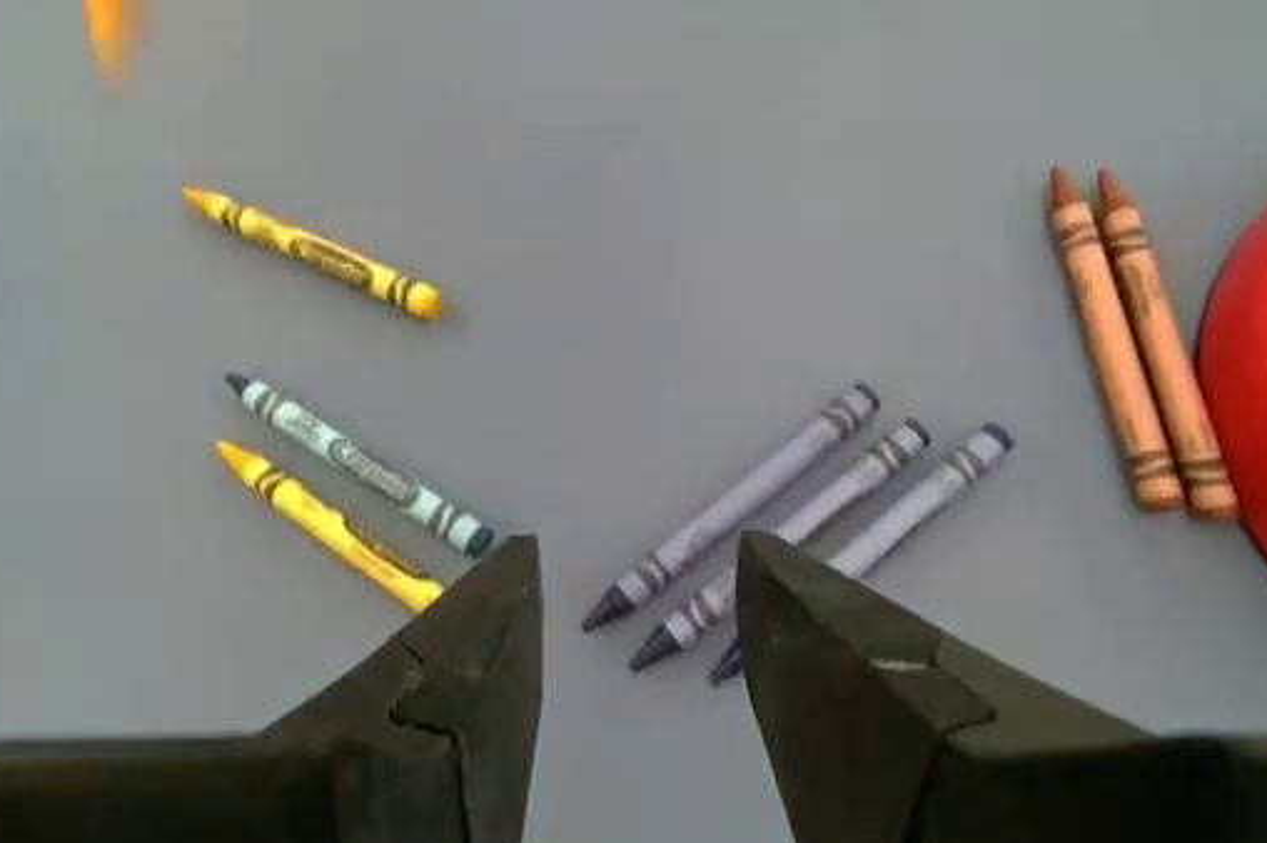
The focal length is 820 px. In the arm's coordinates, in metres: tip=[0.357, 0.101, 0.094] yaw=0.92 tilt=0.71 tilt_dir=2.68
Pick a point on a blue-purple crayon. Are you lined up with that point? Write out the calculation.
Blue-purple crayon: pixel (991, 445)
Where the gripper would land if lowered vertically: (667, 651)
Error right in the image ~ 0.080 m
Error up in the image ~ 0.047 m
Image right, in the arm's axes = (cos(yaw), sin(yaw)) = (cos(0.92), sin(0.92)) = (0.606, 0.796)
Image up, in the arm's axes = (-sin(yaw), cos(yaw)) = (-0.796, 0.606)
Move = error right * image right + error up * image up = 0.080 * (0.606, 0.796) + 0.047 * (-0.796, 0.606) = (0.011, 0.092) m
Goal = tip + move = (0.357, 0.101) + (0.011, 0.092) = (0.368, 0.193) m
Length of the move = sqrt(0.011**2 + 0.092**2) = 0.093 m
Lined up (within 0.02 m)? 0.093 >= 0.02, so no
